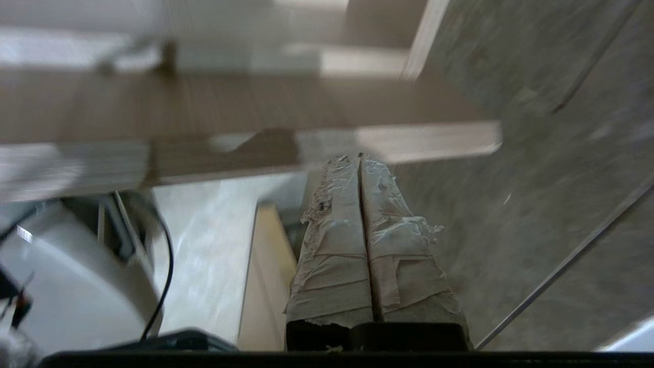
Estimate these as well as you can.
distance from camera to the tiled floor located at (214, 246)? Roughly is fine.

0.84 m.

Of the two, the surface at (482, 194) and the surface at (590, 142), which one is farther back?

The surface at (482, 194).

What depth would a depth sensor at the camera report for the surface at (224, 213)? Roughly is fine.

0.78 m.

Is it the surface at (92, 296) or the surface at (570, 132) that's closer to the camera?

The surface at (570, 132).

